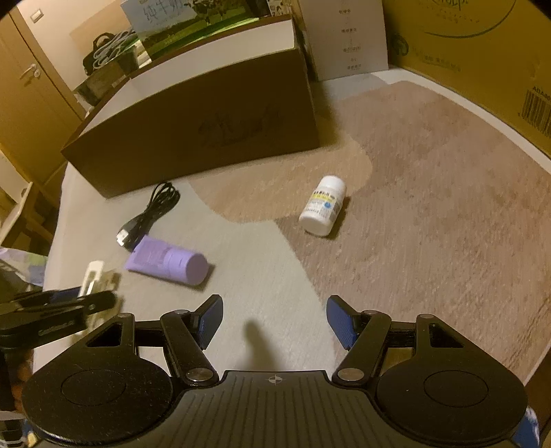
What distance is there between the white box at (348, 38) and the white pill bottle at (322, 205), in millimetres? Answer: 305 millimetres
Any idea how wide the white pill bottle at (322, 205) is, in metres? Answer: 0.027 metres
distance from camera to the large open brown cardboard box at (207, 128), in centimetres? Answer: 24.6 centimetres
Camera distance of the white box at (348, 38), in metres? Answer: 0.294 metres
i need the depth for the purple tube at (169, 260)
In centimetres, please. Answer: 20.9 centimetres
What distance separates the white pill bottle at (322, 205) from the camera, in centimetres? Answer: 19.8 centimetres
